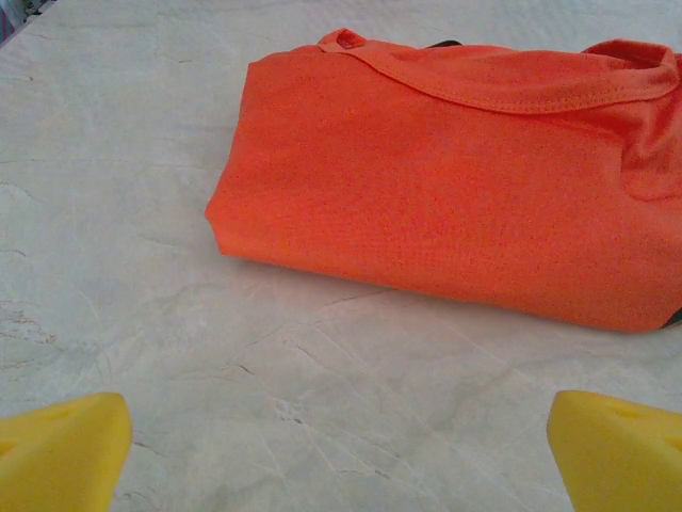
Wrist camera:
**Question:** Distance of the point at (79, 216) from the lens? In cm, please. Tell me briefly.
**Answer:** Approximately 20 centimeters.

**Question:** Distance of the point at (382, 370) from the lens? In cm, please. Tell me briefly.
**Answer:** Approximately 15 centimeters.

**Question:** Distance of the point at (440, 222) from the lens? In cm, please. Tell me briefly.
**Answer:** Approximately 16 centimeters.

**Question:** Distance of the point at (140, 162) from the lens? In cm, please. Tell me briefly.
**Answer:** Approximately 22 centimeters.

